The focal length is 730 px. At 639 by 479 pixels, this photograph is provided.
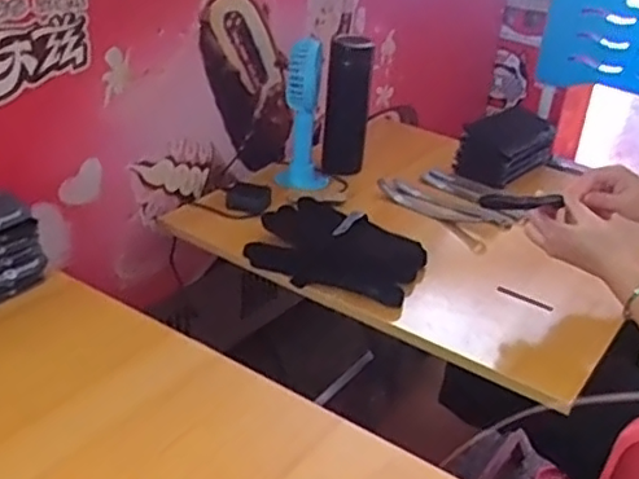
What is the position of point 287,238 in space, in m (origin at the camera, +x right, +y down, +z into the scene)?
(-0.043, -0.001, 0.977)

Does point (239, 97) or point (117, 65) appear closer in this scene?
point (117, 65)

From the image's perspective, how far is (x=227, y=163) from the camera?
1143 millimetres

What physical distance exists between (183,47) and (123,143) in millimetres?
151

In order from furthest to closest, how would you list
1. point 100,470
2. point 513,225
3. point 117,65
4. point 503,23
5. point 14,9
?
1. point 503,23
2. point 513,225
3. point 117,65
4. point 14,9
5. point 100,470

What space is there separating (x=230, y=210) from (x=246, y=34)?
0.857 feet

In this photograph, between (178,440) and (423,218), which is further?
(423,218)

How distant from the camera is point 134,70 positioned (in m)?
0.936

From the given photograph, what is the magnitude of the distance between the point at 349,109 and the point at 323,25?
6.22 inches

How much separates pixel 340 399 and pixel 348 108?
0.606 m

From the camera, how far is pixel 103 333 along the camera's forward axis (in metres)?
0.696

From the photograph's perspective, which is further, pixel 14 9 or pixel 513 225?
pixel 513 225

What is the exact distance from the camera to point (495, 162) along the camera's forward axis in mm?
1225

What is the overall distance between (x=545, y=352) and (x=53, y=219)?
0.655 meters

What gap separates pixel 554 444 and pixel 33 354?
2.081ft

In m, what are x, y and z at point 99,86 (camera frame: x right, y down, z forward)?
(-0.270, -0.188, 0.899)

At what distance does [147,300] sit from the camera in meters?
1.117

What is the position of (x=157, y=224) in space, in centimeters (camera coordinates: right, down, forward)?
(-23.7, -2.2, 106.8)

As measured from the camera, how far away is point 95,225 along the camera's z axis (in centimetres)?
98.6

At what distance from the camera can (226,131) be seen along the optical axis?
1115 millimetres

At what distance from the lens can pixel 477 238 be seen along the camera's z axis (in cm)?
110.2

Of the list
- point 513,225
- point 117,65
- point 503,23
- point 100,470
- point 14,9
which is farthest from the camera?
point 503,23

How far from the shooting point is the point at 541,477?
132.3cm
